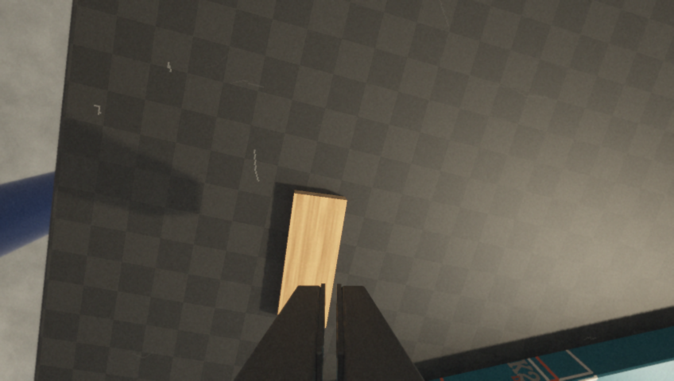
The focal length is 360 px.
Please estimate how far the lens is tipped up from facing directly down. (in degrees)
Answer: 13
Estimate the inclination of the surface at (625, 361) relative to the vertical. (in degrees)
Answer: 0
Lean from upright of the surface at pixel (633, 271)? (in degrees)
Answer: 90
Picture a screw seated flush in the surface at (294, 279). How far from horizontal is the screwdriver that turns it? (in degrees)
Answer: 90
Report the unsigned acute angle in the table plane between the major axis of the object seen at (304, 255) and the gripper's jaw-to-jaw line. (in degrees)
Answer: 82
